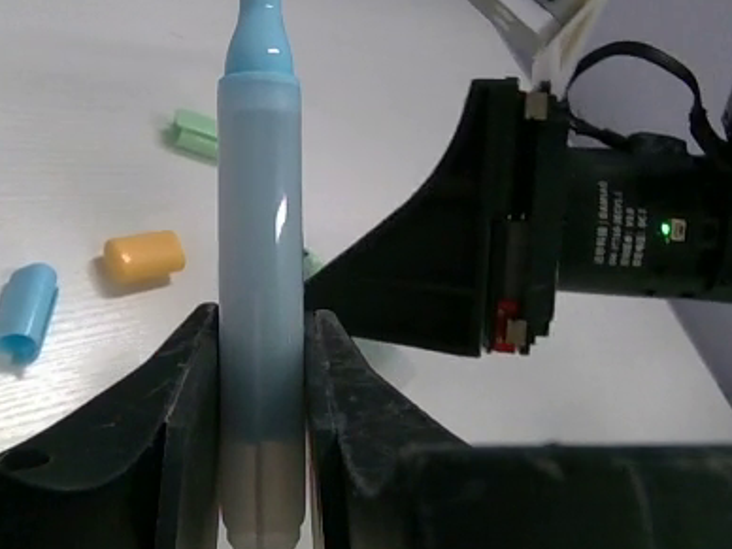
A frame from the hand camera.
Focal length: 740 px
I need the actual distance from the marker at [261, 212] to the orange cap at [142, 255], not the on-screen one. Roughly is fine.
26 centimetres
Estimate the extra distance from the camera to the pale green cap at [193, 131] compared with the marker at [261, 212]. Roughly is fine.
31 centimetres
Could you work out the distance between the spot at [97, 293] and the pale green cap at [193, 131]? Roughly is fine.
13 centimetres
